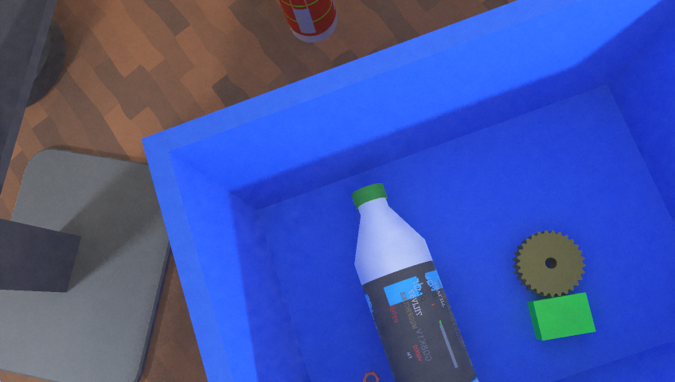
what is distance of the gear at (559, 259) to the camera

It's roughly 50.1 centimetres from the lens.

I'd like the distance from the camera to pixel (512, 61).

Estimated at 40.1 centimetres.

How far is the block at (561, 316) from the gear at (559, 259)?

Approximately 4.8 centimetres.

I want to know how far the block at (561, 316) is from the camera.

48.9 centimetres.

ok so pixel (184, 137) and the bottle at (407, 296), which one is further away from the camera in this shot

That's the bottle at (407, 296).

